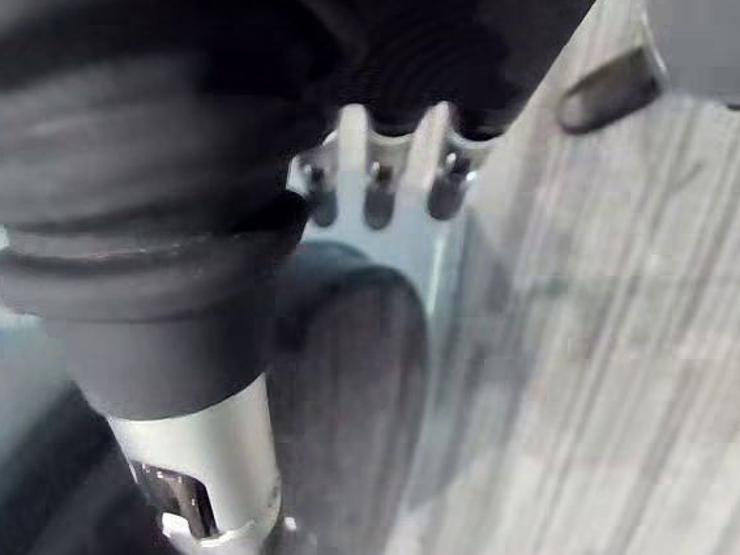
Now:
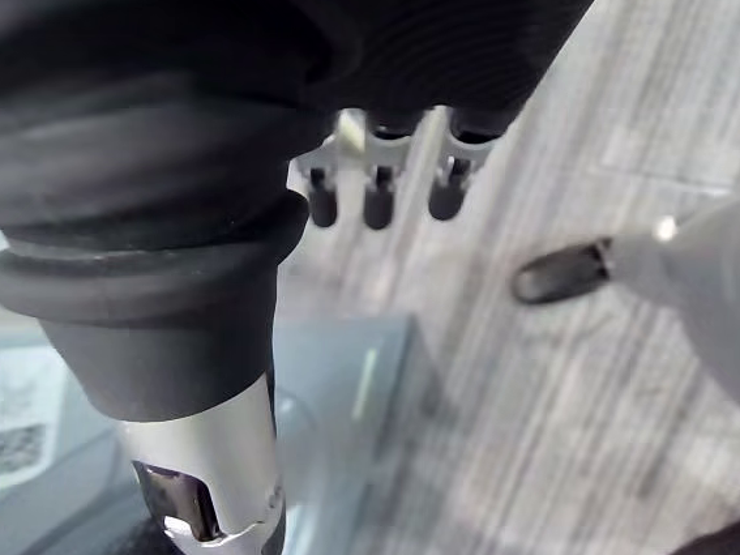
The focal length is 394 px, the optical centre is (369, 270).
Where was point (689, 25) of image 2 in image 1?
out of view
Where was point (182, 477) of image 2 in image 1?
on the gripper
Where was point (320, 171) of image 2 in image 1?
on the gripper
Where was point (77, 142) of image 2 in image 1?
on the gripper
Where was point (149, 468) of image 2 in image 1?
on the gripper
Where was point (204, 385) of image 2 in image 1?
on the gripper
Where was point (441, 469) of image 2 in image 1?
[514, 366]
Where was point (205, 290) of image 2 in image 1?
on the gripper
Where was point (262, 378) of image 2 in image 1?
on the gripper
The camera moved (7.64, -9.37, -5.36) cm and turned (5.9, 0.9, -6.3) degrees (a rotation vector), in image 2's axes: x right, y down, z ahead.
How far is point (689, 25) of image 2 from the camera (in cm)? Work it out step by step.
In image 1: out of view, so can't triangulate
Estimated depth ≈ 52.3 cm
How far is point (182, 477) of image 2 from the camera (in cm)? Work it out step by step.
In image 1: it moves with the camera, so can't triangulate
Estimated depth ≈ 7.4 cm
